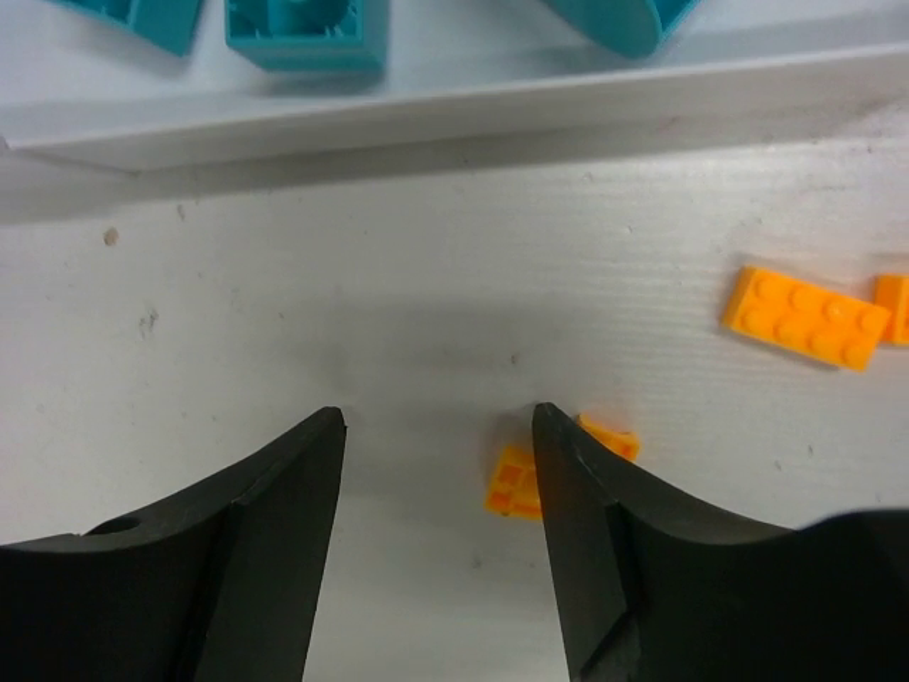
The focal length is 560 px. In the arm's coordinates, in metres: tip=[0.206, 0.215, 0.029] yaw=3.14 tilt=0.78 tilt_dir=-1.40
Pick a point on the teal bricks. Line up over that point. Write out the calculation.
Teal bricks: pixel (306, 31)
Going straight down, the gripper lands at: (442, 412)
Offset right in the image ≈ -0.025 m
Offset up in the image ≈ 0.092 m
Image right, in the arm's axes = (cos(yaw), sin(yaw)) = (cos(3.14), sin(3.14)) = (-1.000, 0.002)
Image up, in the arm's axes = (-sin(yaw), cos(yaw)) = (-0.002, -1.000)
Move = offset right × image right + offset up × image up = -0.025 × (-1.000, 0.002) + 0.092 × (-0.002, -1.000) = (0.025, -0.092) m
New position = tip + move = (0.206, 0.215) + (0.025, -0.092) = (0.231, 0.123) m
Distance to move = √(0.025² + (-0.092)²) = 0.095 m
Already lined up (within 0.02 m)? 0.095 ≥ 0.02, so no
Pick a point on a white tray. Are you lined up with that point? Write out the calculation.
White tray: pixel (428, 120)
Going straight down, the gripper lands at: (442, 412)
Offset right in the image ≈ 0.004 m
Offset up in the image ≈ 0.069 m
Image right, in the arm's axes = (cos(yaw), sin(yaw)) = (cos(3.14), sin(3.14)) = (-1.000, 0.002)
Image up, in the arm's axes = (-sin(yaw), cos(yaw)) = (-0.002, -1.000)
Move = offset right × image right + offset up × image up = 0.004 × (-1.000, 0.002) + 0.069 × (-0.002, -1.000) = (-0.004, -0.069) m
New position = tip + move = (0.206, 0.215) + (-0.004, -0.069) = (0.202, 0.146) m
Distance to move = √((-0.004)² + (-0.069)²) = 0.069 m
Lined up (within 0.02 m)? 0.069 ≥ 0.02, so no
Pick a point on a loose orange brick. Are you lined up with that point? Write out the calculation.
Loose orange brick: pixel (512, 485)
Going straight down, the gripper lands at: (442, 412)
Offset right in the image ≈ 0.019 m
Offset up in the image ≈ -0.020 m
Image right, in the arm's axes = (cos(yaw), sin(yaw)) = (cos(3.14), sin(3.14)) = (-1.000, 0.002)
Image up, in the arm's axes = (-sin(yaw), cos(yaw)) = (-0.002, -1.000)
Move = offset right × image right + offset up × image up = 0.019 × (-1.000, 0.002) + (-0.020) × (-0.002, -1.000) = (-0.019, 0.020) m
New position = tip + move = (0.206, 0.215) + (-0.019, 0.020) = (0.187, 0.235) m
Distance to move = √((-0.019)² + 0.020²) = 0.028 m
Lined up (within 0.02 m)? 0.028 ≥ 0.02, so no
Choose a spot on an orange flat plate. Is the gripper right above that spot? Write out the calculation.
Orange flat plate: pixel (803, 317)
Going straight down, the gripper lands at: (442, 412)
Offset right in the image ≈ 0.087 m
Offset up in the image ≈ 0.026 m
Image right, in the arm's axes = (cos(yaw), sin(yaw)) = (cos(3.14), sin(3.14)) = (-1.000, 0.002)
Image up, in the arm's axes = (-sin(yaw), cos(yaw)) = (-0.002, -1.000)
Move = offset right × image right + offset up × image up = 0.087 × (-1.000, 0.002) + 0.026 × (-0.002, -1.000) = (-0.087, -0.026) m
New position = tip + move = (0.206, 0.215) + (-0.087, -0.026) = (0.119, 0.189) m
Distance to move = √((-0.087)² + (-0.026)²) = 0.091 m
Lined up (within 0.02 m)? 0.091 ≥ 0.02, so no
